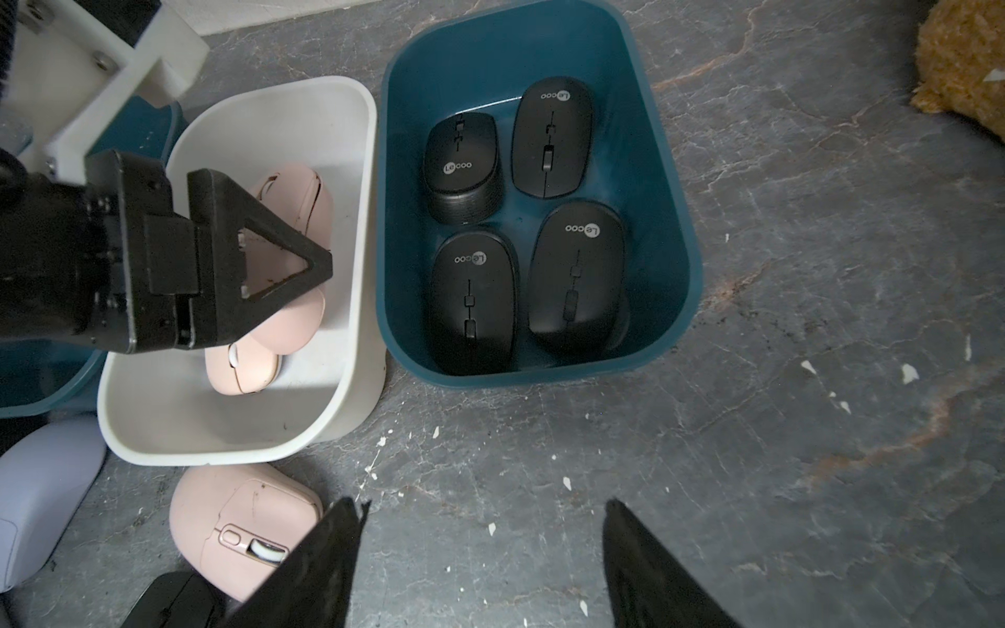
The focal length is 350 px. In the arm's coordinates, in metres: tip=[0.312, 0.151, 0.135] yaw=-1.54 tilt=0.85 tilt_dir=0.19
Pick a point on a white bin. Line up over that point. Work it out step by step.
White bin: at (228, 429)
Going straight down, the gripper lands at: (522, 486)
Error right in the image ≈ -0.201 m
Error up in the image ≈ 0.030 m
Image right, in the arm's axes = (cos(yaw), sin(yaw)) = (cos(-1.54), sin(-1.54)) = (0.031, -1.000)
Image up, in the arm's axes = (-sin(yaw), cos(yaw)) = (1.000, 0.031)
Move = error right * image right + error up * image up = -0.201 * (0.031, -1.000) + 0.030 * (1.000, 0.031) = (0.024, 0.202) m
New position = tip + move = (0.312, 0.151) + (0.024, 0.202) = (0.336, 0.353) m
Distance to move = sqrt(0.024^2 + 0.202^2) = 0.203 m
Lined up before the move (within 0.02 m)? 0.203 >= 0.02, so no
